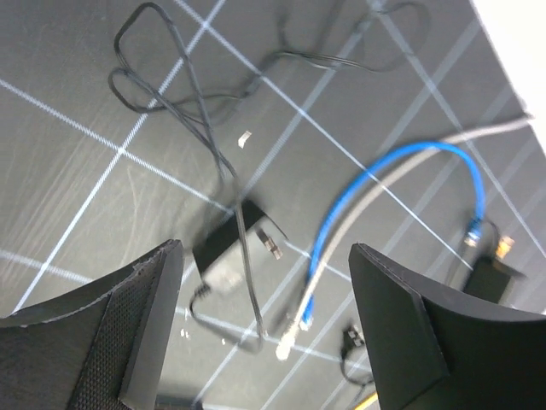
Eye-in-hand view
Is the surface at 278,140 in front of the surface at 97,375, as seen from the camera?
No
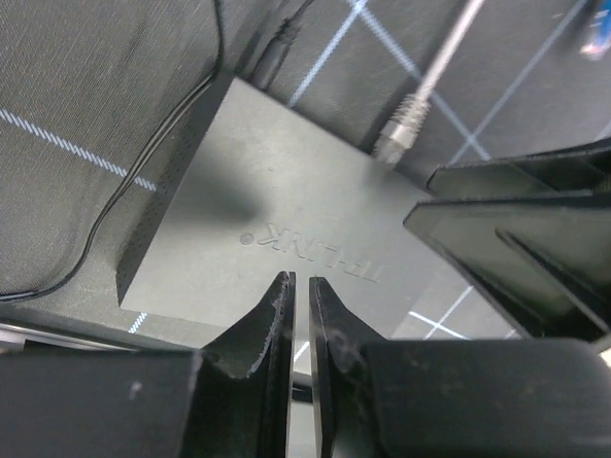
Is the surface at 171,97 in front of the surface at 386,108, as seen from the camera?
Yes
